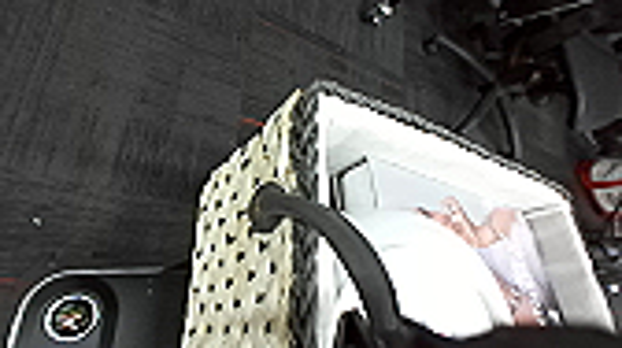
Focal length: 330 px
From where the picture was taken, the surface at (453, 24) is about 1.60 meters away.
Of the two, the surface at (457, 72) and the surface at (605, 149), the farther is the surface at (605, 149).
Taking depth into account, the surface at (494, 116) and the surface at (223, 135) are 1.37 meters apart.
